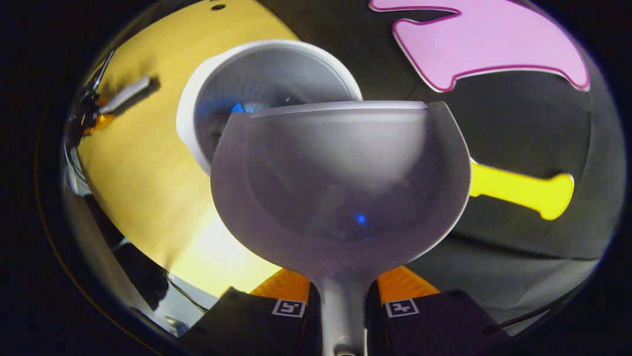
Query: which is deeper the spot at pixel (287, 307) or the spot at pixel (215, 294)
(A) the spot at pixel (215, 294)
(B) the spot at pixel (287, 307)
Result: (A)
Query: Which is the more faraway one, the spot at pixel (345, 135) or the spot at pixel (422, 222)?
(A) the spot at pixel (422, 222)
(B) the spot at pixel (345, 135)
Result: (B)
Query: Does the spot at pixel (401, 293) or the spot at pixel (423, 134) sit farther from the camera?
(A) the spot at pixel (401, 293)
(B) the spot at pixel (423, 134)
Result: (B)
